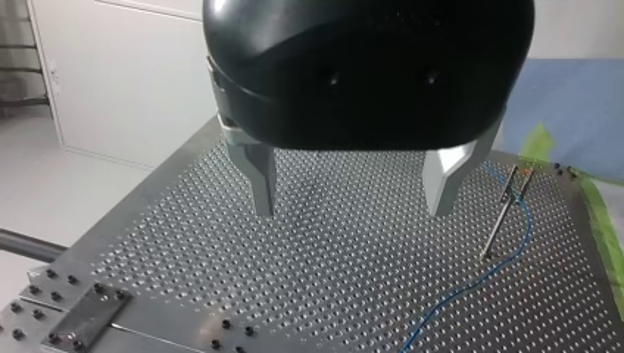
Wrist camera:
checking depth order, the clip at [501, 218] or the surface at [105, 159] nearer the camera?
Answer:
I'd say the clip at [501, 218].
Compare the depth of the surface at [15, 66] and the surface at [455, 236]. Which is farther?
Answer:
The surface at [15, 66] sits farther back.
Length of the straight line joining the clip at [501, 218] and the surface at [105, 159]?
Answer:
Close to 182.0 centimeters.
